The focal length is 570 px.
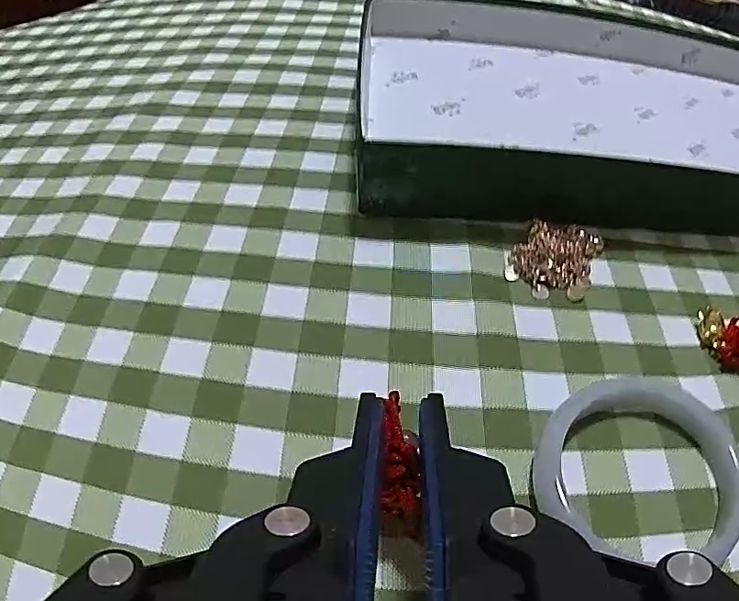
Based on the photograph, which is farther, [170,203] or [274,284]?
[170,203]

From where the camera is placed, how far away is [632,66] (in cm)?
35.9

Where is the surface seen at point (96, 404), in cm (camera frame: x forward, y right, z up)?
(16.1, -8.6, -3.3)

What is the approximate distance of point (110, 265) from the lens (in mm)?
203

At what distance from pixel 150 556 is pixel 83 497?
1.08 inches

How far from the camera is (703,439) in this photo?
15.4 centimetres

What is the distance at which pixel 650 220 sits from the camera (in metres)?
0.22

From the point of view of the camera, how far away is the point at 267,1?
41.6 centimetres

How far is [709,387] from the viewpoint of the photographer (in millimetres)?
170

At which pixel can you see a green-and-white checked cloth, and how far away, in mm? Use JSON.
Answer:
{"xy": [82, 278], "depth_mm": 197}

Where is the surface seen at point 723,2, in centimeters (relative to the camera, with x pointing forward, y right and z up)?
(81.1, 67.1, 56.5)

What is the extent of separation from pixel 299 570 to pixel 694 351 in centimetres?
17.1

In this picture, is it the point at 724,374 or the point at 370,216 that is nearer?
the point at 724,374

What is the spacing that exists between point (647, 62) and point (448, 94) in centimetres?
18.7

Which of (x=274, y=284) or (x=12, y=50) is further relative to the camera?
(x=12, y=50)

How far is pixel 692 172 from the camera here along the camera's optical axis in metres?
0.20

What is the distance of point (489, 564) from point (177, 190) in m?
0.21

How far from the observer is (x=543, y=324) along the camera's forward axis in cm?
19.0
